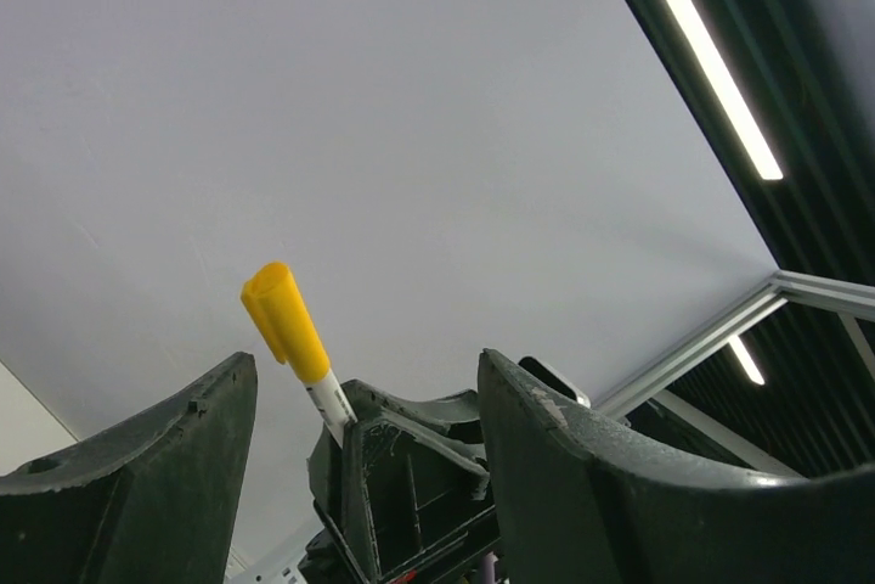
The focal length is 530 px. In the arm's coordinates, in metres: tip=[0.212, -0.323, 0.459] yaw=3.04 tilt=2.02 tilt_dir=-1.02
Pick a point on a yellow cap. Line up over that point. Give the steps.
Yellow cap: at (271, 298)
Going straight down, the gripper lands at: (327, 389)
Error right in the image ≈ -0.029 m
Error up in the image ≈ -0.023 m (as if seen from straight overhead; perspective puts the point's pixel above the landing spot)
Image right, in the arm's axes = (cos(yaw), sin(yaw)) = (cos(3.04), sin(3.04)) = (-0.995, 0.101)
Image up, in the arm's axes = (-sin(yaw), cos(yaw)) = (-0.101, -0.995)
Move = error right · image right + error up · image up = -0.029 · (-0.995, 0.101) + (-0.023) · (-0.101, -0.995) = (0.031, 0.020) m
Target = tip + move = (0.212, -0.323) + (0.031, 0.020) = (0.243, -0.303) m
Length of the move = √(0.031² + 0.020²) = 0.037 m
Lined up before moving (within 0.02 m)? 0.037 ≥ 0.02, so no
